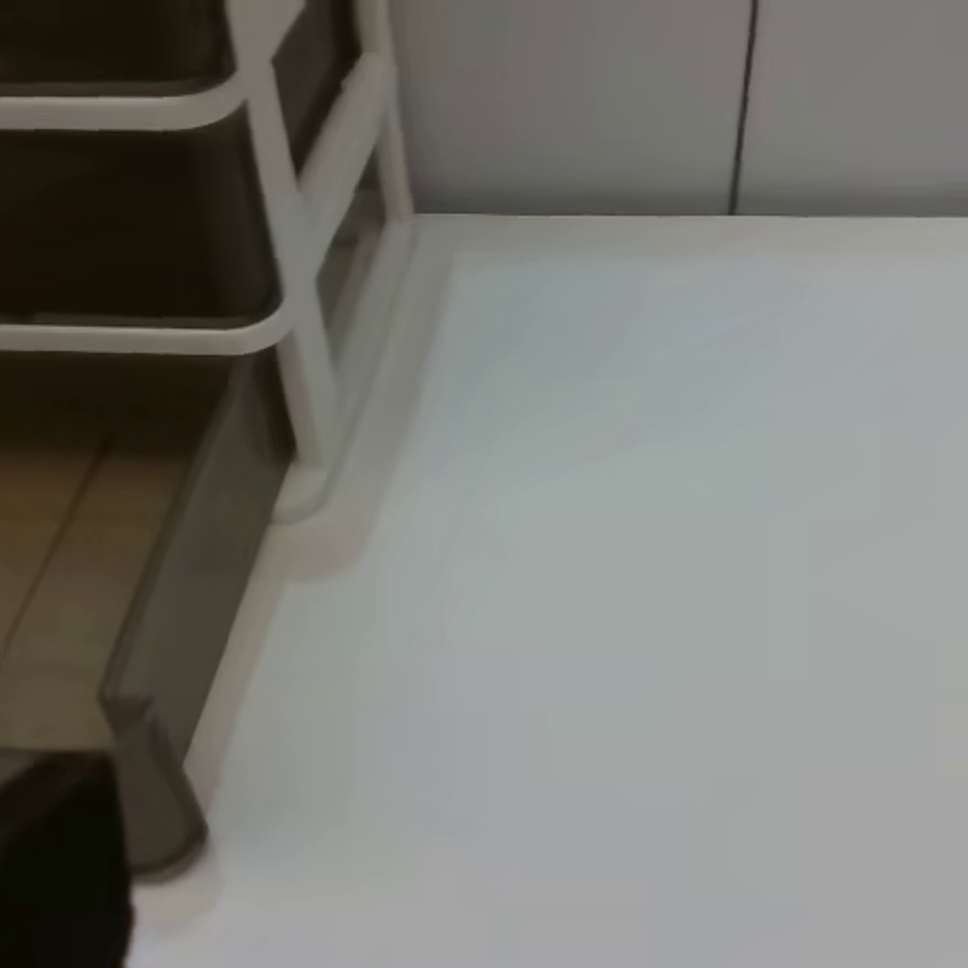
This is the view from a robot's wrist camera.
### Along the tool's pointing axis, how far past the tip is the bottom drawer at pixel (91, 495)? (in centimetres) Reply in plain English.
Counting only the direction the gripper points, the bottom drawer at pixel (91, 495) is ahead of the jaw tips by 36.8 centimetres.

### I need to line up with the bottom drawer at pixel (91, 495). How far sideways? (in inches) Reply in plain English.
The lateral offset of the bottom drawer at pixel (91, 495) from the gripper fingertips is 7.1 inches left.

